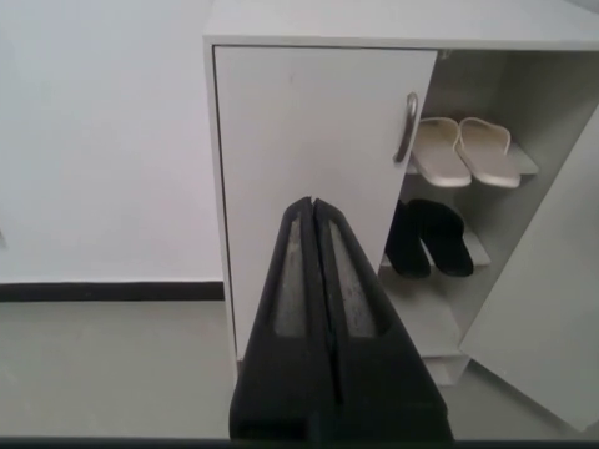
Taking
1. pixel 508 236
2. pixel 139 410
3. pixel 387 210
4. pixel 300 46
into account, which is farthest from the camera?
pixel 139 410

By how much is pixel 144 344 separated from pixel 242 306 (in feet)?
1.479

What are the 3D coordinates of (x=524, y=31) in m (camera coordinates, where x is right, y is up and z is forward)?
(0.262, 0.225, 0.492)

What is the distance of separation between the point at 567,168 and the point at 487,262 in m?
0.269

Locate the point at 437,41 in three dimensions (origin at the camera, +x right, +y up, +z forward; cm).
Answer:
(15.0, 20.0, 45.8)

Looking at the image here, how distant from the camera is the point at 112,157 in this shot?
832 millimetres

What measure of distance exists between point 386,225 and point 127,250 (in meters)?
0.671

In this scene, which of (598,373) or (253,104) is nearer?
(253,104)

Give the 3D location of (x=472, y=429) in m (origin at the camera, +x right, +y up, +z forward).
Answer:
(0.394, -0.470, 0.948)

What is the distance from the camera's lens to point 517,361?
829 mm

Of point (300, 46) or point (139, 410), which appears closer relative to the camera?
point (300, 46)

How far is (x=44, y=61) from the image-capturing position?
0.703 metres

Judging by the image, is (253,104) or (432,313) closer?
(253,104)

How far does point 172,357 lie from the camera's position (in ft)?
3.307

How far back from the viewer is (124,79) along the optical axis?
2.411 ft

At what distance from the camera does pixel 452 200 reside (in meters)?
0.974

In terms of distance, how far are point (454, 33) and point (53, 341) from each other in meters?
1.098

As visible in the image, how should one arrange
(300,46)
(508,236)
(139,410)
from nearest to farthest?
(300,46), (508,236), (139,410)

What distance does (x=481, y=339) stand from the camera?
2.825ft

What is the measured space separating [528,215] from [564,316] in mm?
187

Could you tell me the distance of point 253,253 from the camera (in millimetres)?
641

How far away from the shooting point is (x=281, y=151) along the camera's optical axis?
52.6 cm

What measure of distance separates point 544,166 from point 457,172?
163 millimetres
